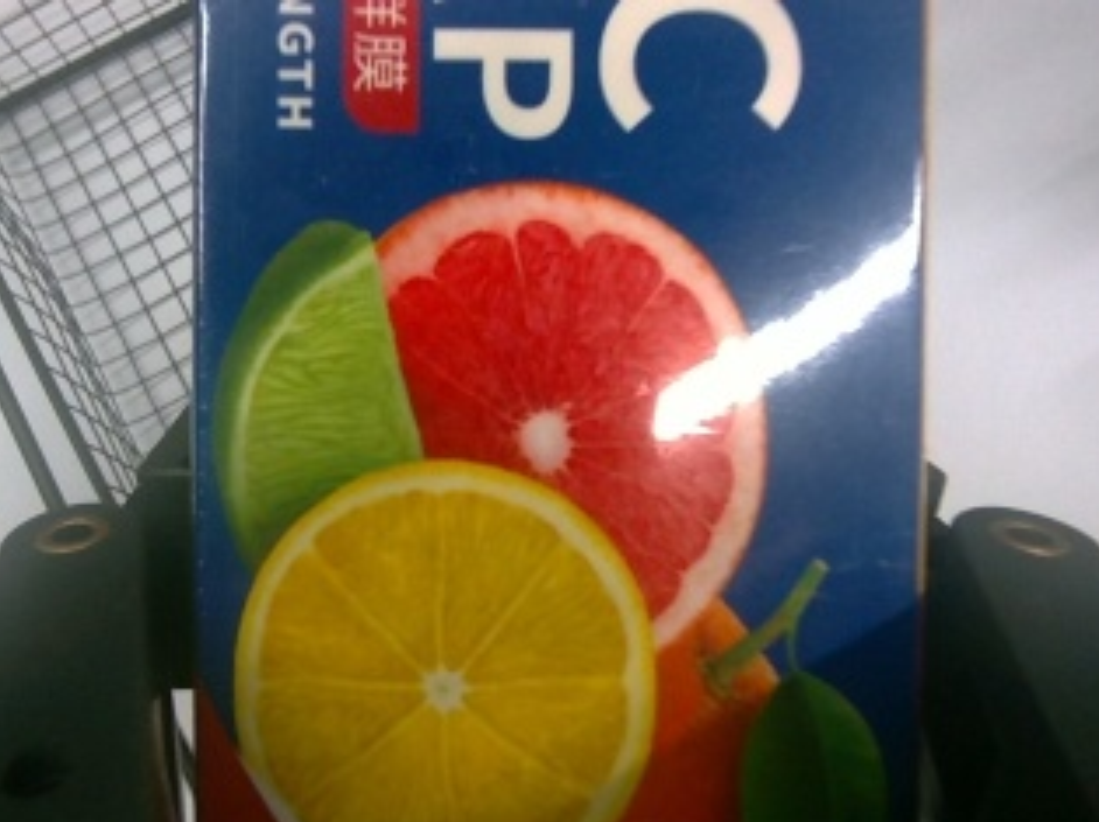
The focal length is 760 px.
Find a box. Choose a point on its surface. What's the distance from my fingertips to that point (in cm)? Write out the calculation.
Where the fingertips would meet: at (492, 387), depth ≈ 10.8 cm
Box: at (558, 323), depth ≈ 6.9 cm
Ahead = object depth - fingertip depth = 6.9 - 10.8 = -3.9 cm
Right of the fingertips ≈ 0.4 cm
Down from the fingertips ≈ -0.4 cm
Total distance = √(ahead² + right² + down²) = √((-3.9)² + 0.4² + (-0.4)²) = 3.9 cm
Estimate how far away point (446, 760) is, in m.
0.067
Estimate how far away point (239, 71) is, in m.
0.069
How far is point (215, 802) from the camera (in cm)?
6.8
